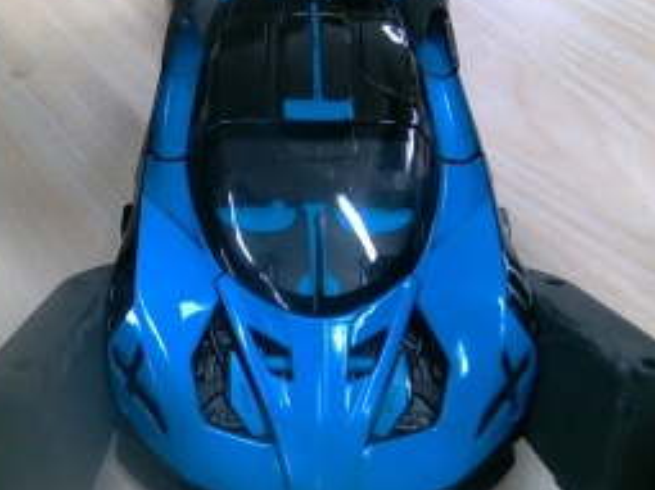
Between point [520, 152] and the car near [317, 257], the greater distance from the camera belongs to point [520, 152].
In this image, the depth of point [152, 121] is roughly 10.6 cm.
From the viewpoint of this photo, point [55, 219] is 11.8 cm away.
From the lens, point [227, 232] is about 9.2 cm away.
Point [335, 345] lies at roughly 8.5 cm from the camera.
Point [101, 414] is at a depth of 7.3 cm.
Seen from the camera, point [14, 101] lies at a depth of 13.7 cm.
